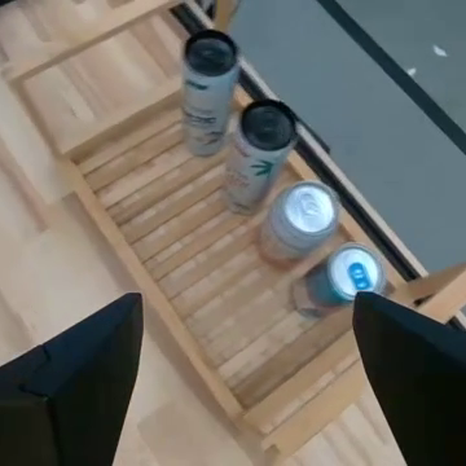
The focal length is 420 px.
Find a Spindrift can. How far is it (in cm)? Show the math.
Location: (210, 51)
Opposite edges: (183, 93), (232, 93)
Apparent size = 232 - 183 = 49 px
Physical size: about 5.0 cm
Distance = focal length * physical size / apparent size = 420 * 5.0 / 49 = 42.9 cm
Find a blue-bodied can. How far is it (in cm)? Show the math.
Location: (348, 273)
Opposite edges: (326, 258), (348, 305)
Apparent size = sqrt((348 - 326)^2 + (305 - 258)^2) = 52 px
Physical size: about 4.4 cm
Distance = focal length * physical size / apparent size = 420 * 4.4 / 52 = 35.5 cm
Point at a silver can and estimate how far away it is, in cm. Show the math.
Location: (302, 219)
Opposite edges: (270, 208), (328, 237)
Apparent size = sqrt((328 - 270)^2 + (237 - 208)^2) = 65 px
Physical size: about 6.0 cm
Distance = focal length * physical size / apparent size = 420 * 6.0 / 65 = 38.8 cm
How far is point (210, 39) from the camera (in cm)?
40.9
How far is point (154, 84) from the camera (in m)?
0.58
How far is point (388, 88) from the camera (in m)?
1.57
